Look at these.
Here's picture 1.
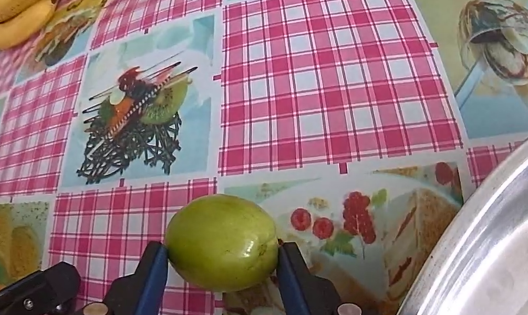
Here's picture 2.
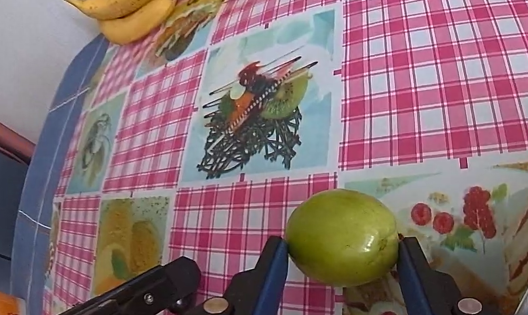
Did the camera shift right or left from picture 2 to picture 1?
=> right
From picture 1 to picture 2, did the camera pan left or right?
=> left
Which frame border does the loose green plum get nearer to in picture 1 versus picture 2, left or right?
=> left
